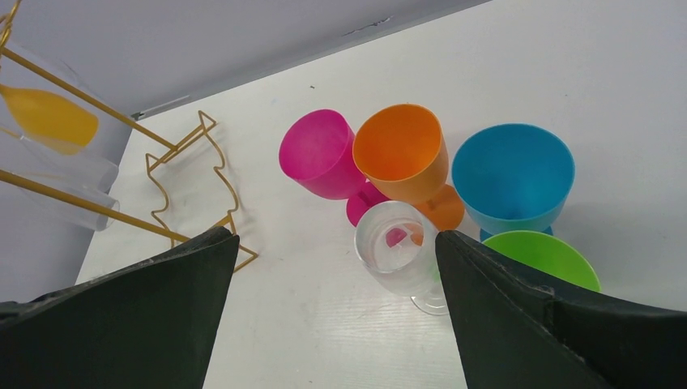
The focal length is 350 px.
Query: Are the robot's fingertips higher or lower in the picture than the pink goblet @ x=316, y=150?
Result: lower
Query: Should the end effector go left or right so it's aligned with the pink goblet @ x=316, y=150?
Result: left
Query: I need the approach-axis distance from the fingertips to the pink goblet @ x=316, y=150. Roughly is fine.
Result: ~22cm
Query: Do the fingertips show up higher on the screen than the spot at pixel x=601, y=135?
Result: nope
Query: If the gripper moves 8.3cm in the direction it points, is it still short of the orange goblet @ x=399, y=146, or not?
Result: yep
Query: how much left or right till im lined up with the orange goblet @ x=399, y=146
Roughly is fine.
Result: right 6cm
